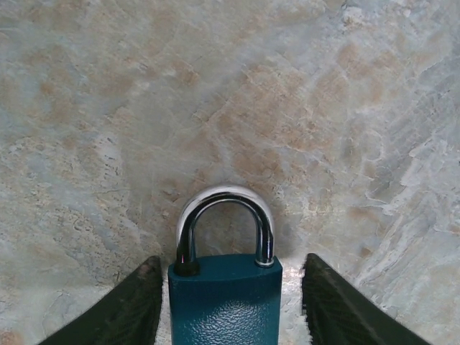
Does the hand have to go higher or lower in its camera image to point at the shackle?
A) down
B) up

B

Along the approach vector, what's the offset from the TCP to the shackle in centimetres?

0.7 centimeters

What distance is the padlock from the robot's fingertips?
A) 1.0 centimeters
B) 2.1 centimeters

A

Give the horizontal offset in the image from the fingertips to the shackle. Use centimetres.

left by 0.4 centimeters

